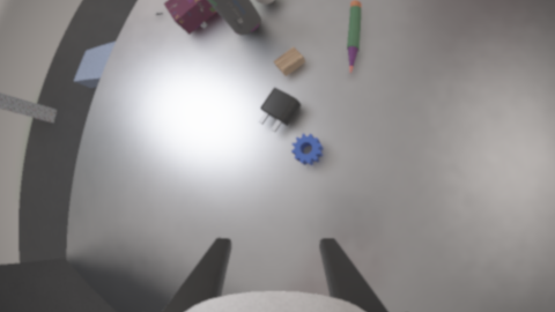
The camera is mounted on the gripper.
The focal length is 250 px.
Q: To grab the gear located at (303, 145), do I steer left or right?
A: Right
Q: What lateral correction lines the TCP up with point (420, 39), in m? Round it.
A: 0.21 metres to the right
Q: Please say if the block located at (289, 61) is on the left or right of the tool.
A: Right
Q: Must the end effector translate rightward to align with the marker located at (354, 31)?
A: Yes
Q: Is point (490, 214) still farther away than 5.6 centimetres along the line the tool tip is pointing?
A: Yes
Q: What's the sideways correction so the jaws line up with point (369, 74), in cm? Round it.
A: 13 centimetres to the right
